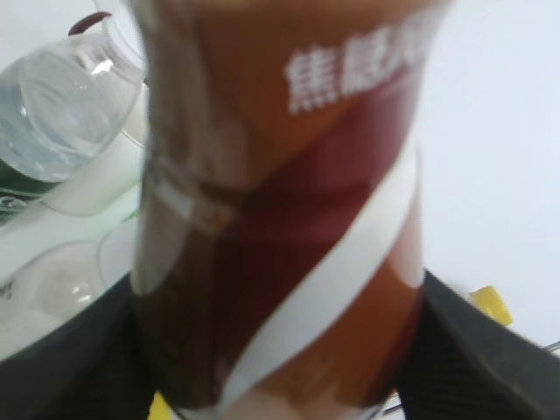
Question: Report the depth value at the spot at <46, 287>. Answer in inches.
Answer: It's 6.1 inches away.

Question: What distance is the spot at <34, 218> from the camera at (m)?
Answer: 0.287 meters or so.

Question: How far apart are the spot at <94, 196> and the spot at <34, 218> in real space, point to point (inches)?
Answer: I'd say 1.5 inches.

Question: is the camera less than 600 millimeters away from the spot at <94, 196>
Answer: yes

